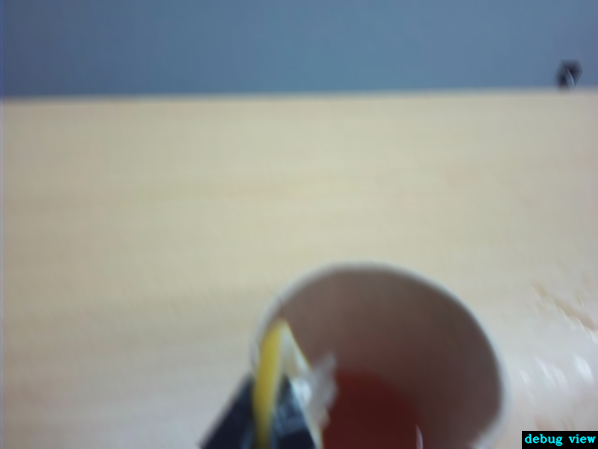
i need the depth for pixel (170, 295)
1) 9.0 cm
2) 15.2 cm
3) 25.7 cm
3
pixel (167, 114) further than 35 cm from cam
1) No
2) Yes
2
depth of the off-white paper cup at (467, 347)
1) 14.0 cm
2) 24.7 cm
1
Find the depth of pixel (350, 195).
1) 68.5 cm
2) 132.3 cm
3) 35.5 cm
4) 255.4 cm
3
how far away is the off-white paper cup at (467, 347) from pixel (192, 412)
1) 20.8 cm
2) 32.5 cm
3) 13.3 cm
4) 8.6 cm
3
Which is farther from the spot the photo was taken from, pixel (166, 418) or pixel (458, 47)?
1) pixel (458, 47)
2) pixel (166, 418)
1
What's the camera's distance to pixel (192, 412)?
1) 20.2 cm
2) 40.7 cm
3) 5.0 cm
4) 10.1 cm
1
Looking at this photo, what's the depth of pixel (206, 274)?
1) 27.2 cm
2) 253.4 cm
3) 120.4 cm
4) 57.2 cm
1
